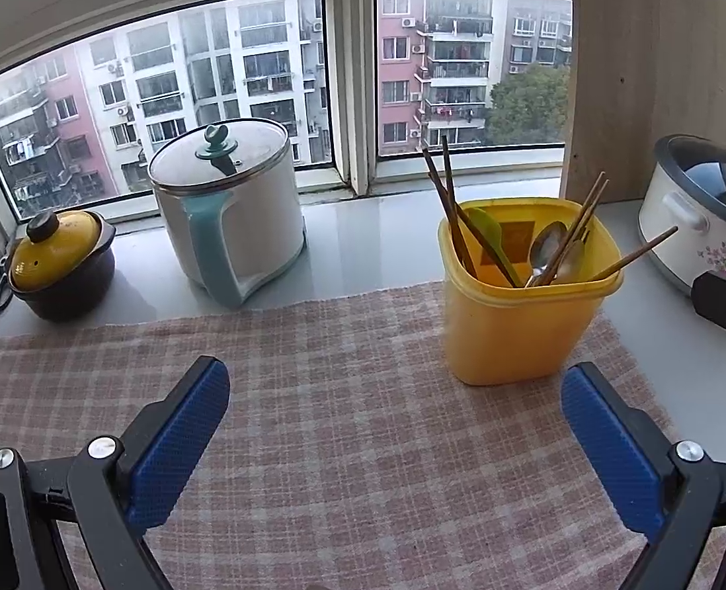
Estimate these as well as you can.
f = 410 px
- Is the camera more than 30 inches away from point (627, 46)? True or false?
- False
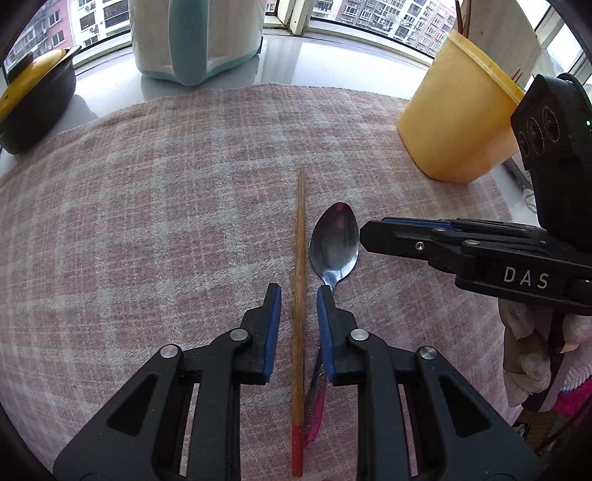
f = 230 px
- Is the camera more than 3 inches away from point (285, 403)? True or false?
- True
